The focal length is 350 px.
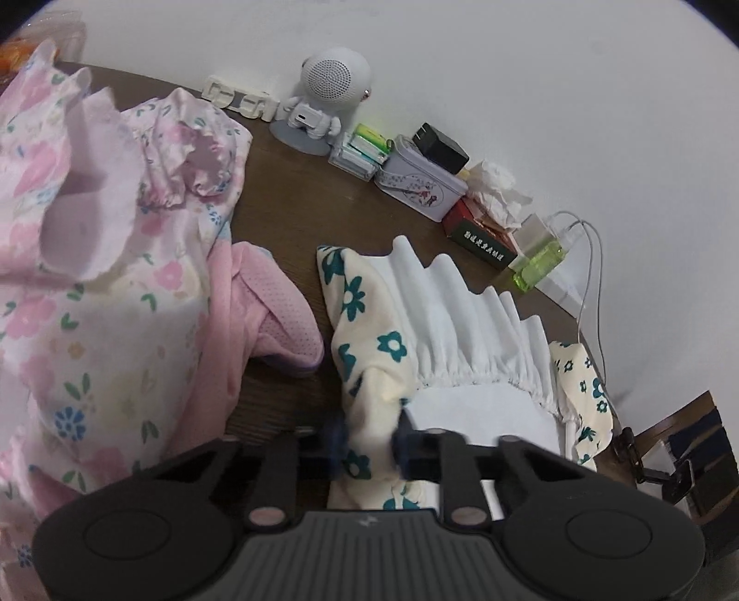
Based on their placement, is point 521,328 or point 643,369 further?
point 643,369

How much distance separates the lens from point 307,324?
0.184 metres

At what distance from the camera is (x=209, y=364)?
0.128 meters

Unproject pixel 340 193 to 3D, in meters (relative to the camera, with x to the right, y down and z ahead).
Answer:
(-0.029, -0.142, 0.331)

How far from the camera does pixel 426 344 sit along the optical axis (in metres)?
0.240

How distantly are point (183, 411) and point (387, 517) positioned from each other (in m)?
0.083

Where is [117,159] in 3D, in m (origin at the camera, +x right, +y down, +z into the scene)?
(-0.088, -0.060, 0.084)

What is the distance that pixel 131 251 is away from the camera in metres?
0.095

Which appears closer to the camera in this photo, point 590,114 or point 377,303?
point 377,303

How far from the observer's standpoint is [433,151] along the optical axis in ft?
1.193

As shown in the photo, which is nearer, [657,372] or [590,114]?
[590,114]

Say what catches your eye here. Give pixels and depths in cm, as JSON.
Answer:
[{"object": "green bottle", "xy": [540, 263], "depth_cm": 43.8}, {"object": "tin box", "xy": [420, 184], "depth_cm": 37.9}, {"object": "tissue box", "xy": [485, 230], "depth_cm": 40.7}, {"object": "small white robot-shaped speaker", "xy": [323, 93], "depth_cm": 30.3}]

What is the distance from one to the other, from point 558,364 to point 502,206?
217 millimetres

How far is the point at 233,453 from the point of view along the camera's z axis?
8.1 centimetres

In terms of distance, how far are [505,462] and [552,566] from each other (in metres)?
0.040

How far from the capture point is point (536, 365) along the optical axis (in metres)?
0.314

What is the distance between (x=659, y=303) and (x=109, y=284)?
0.932 metres

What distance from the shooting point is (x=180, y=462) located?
2.94 inches
